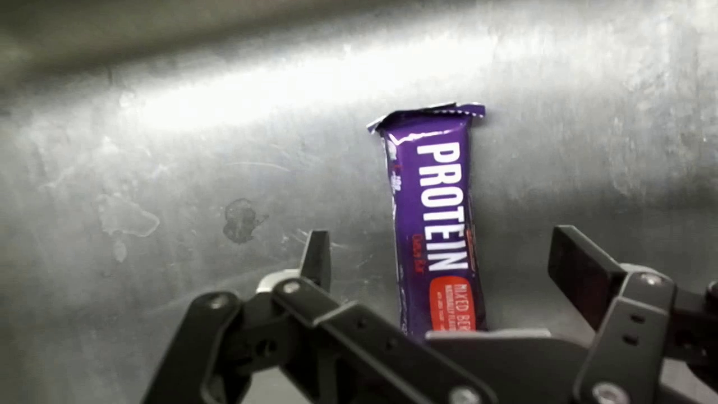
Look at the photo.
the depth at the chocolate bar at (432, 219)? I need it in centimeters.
The chocolate bar at (432, 219) has a depth from the camera of 17.8 centimeters.

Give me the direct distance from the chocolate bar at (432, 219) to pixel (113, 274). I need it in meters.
As the crow flies, the chocolate bar at (432, 219) to pixel (113, 274) is 0.181 meters.

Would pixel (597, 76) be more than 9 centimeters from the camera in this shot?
yes

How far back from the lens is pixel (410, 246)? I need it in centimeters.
Pixel (410, 246) appears at a camera distance of 18.3 centimeters.

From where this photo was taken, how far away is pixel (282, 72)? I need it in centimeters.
Measured from the camera, pixel (282, 72) is 19.5 centimeters away.

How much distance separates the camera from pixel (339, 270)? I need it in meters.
Pixel (339, 270) appears at a camera distance of 0.211 meters.

